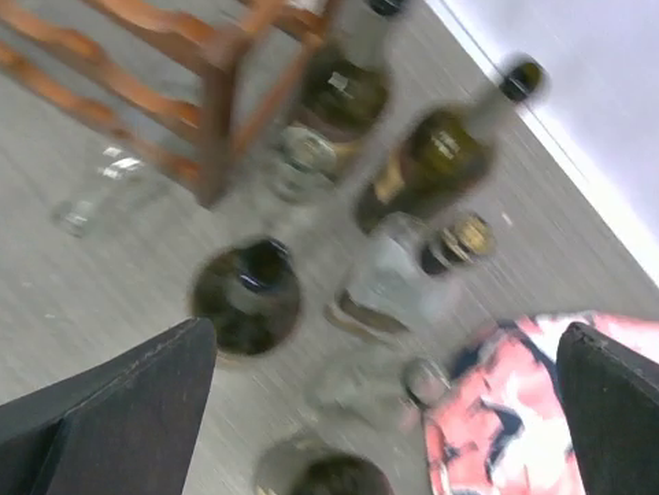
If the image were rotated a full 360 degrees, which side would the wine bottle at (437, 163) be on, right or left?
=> right
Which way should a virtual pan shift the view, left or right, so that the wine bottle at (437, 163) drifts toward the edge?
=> left
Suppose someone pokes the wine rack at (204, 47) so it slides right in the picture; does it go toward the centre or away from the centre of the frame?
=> toward the centre
